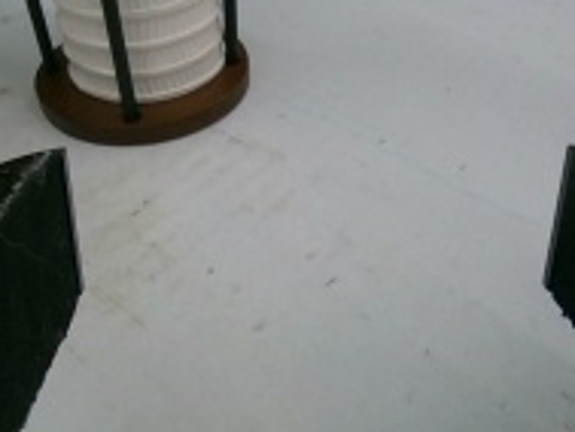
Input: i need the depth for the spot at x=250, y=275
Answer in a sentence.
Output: The spot at x=250, y=275 appears at a camera distance of 24.2 cm.
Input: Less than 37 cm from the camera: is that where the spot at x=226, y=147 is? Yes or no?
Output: yes
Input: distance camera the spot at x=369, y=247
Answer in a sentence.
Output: The camera is separated from the spot at x=369, y=247 by 25.2 cm.
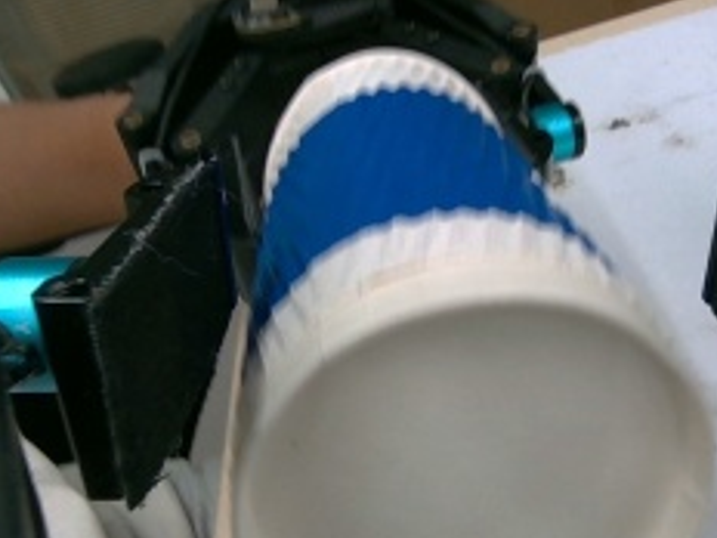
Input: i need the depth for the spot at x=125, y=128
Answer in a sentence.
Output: The spot at x=125, y=128 appears at a camera distance of 18.4 cm.
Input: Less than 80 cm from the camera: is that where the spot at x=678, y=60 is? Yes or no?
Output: yes
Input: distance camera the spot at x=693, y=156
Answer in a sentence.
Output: The camera is separated from the spot at x=693, y=156 by 34.0 cm.
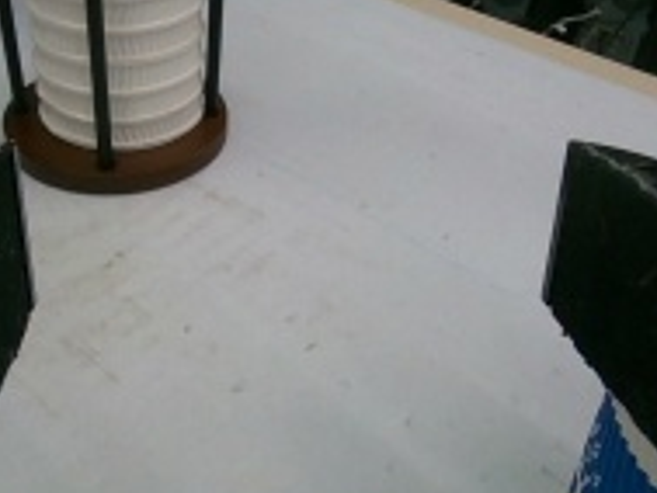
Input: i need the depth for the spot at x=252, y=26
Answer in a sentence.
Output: The spot at x=252, y=26 appears at a camera distance of 46.6 cm.
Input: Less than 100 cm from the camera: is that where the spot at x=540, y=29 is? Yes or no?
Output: no
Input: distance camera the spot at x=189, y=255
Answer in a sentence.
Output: The camera is separated from the spot at x=189, y=255 by 29.7 cm.
